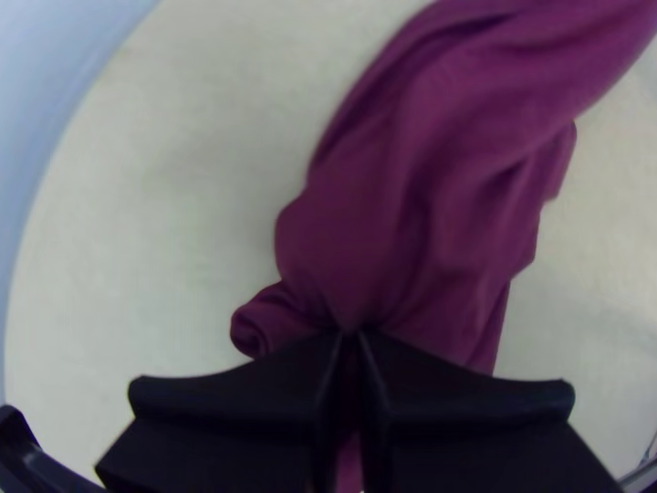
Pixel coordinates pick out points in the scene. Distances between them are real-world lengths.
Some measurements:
How far is point x=245, y=267 to point x=155, y=16? Answer in a sentence. My estimate is 10.1 inches.
How far is point x=153, y=58 to point x=399, y=54? Tell me briefly. Straight line: 7.9 inches.
Quick one: depth of point x=246, y=45? Tell me briefly. Depth: 7.9 inches.
depth from camera for point x=528, y=318
Answer in a sentence. It's roughly 7.4 inches from the lens.
Please report the distance between the lens and point x=245, y=267. Tell me briefly. Maybe 7.4 inches.
is point x=399, y=54 closer than 20 inches to the camera yep
